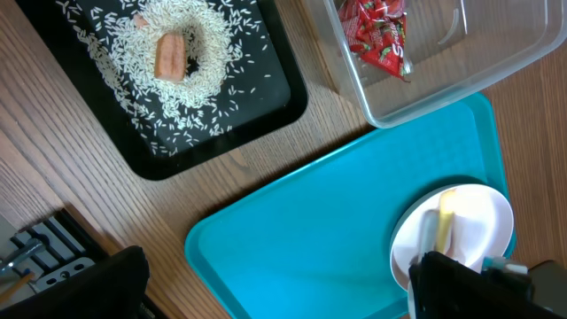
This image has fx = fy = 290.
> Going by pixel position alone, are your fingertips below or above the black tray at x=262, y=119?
The fingertips appear below the black tray at x=262, y=119 in the photo.
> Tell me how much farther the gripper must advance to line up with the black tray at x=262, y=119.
Around 0.232 m to go.
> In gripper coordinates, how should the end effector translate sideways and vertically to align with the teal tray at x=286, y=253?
Go 0.003 m right and 0.209 m down.
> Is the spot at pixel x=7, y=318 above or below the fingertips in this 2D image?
In the 2D image, the spot at pixel x=7, y=318 is below the fingertips.
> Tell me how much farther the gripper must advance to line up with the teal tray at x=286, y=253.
Around 0.220 m to go.
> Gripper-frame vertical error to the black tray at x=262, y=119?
Move the gripper 0.026 m down.
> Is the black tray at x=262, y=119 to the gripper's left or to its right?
I'm going with left.
